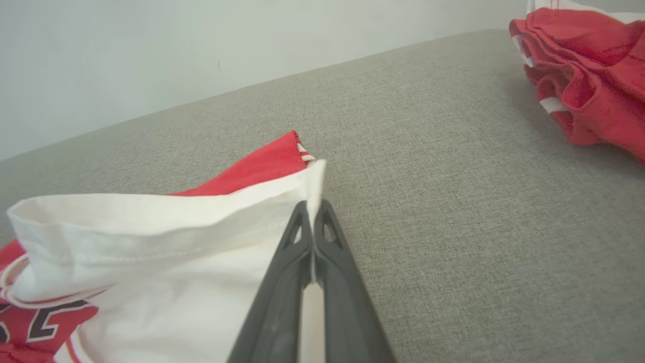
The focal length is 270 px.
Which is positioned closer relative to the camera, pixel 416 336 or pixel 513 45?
pixel 416 336

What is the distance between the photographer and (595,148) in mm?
171

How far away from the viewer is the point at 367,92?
283 millimetres

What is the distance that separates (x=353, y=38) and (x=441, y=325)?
53.2 cm

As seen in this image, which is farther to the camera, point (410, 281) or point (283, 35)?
point (283, 35)

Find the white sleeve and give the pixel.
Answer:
(152, 230)

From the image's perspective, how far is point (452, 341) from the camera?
113 millimetres

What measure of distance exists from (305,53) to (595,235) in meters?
0.523

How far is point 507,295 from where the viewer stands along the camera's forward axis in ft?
0.397

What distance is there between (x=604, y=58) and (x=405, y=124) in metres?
0.122

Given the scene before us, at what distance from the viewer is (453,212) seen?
6.19 inches

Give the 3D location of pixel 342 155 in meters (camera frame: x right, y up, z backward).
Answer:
(0.016, 0.020, -0.212)

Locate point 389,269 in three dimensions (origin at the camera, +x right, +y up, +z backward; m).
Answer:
(0.036, -0.046, -0.140)

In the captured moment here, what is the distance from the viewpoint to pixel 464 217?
153 millimetres

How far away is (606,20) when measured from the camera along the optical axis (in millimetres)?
187

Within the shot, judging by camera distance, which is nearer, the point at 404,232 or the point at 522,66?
the point at 404,232

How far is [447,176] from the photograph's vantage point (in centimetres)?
17.7

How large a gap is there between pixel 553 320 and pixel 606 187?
0.094 metres
